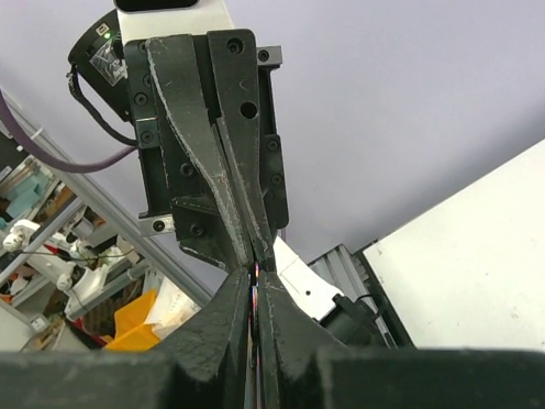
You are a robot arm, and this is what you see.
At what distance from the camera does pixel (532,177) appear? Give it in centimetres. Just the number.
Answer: 74.9
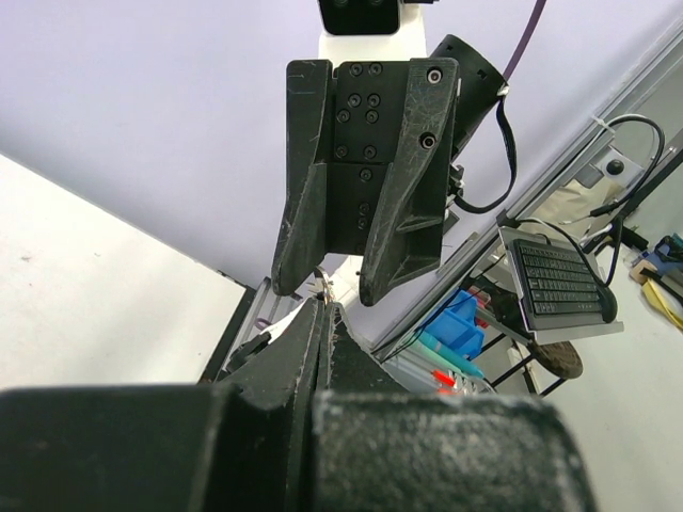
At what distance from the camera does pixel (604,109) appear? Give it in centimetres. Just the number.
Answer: 61.0
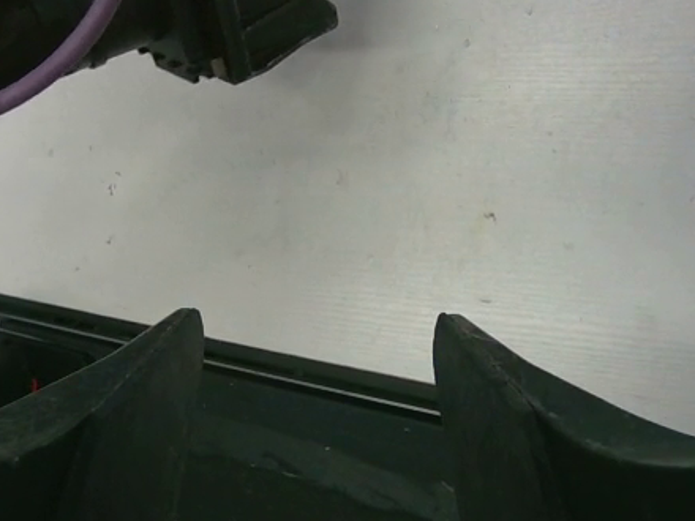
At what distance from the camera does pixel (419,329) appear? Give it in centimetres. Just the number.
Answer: 39.2
